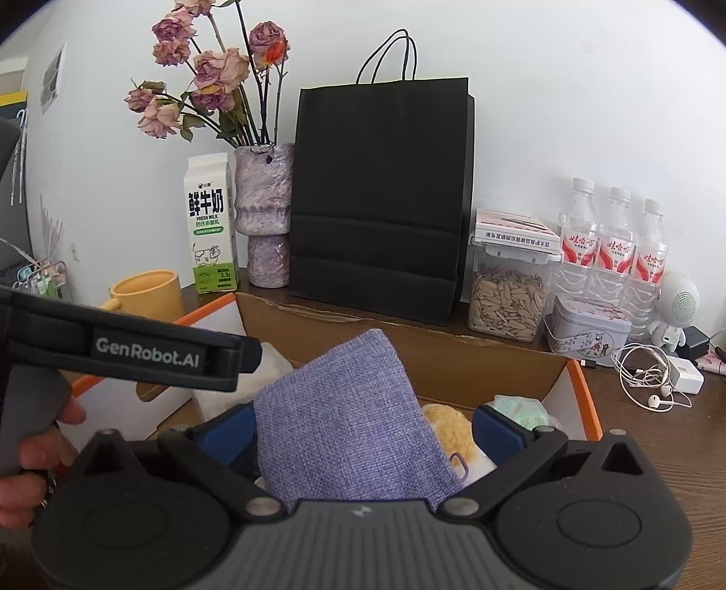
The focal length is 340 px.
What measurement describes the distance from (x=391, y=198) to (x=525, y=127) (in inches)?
9.48

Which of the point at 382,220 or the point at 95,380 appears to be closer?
the point at 95,380

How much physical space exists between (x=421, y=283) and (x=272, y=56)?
1.136 feet

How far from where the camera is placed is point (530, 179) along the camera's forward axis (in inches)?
16.63

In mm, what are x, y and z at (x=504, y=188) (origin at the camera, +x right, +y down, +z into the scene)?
(211, -209, 445)

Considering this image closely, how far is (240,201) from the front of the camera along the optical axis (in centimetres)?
49.1

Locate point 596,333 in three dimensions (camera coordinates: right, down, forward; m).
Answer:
(0.288, 0.008, 0.348)

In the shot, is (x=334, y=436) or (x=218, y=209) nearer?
(x=334, y=436)

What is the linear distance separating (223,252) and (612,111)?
0.66 metres

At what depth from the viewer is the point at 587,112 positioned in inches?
13.37

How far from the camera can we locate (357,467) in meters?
0.16

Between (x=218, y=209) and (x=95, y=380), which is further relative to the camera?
(x=218, y=209)

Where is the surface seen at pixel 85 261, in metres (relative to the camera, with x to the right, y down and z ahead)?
(-1.199, -0.287, 1.068)

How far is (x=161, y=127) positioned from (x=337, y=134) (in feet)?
0.93

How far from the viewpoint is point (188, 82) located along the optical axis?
57.3cm

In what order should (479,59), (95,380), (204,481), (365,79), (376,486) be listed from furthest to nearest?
1. (365,79)
2. (479,59)
3. (95,380)
4. (376,486)
5. (204,481)

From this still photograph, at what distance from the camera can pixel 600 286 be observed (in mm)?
394

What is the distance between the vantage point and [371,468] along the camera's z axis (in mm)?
157

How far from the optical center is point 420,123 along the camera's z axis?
360 mm

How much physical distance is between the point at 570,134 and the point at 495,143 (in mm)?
122

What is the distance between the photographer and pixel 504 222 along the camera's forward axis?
355 millimetres

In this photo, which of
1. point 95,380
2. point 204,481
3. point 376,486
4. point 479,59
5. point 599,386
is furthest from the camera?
point 479,59

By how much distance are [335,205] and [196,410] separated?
0.33 meters
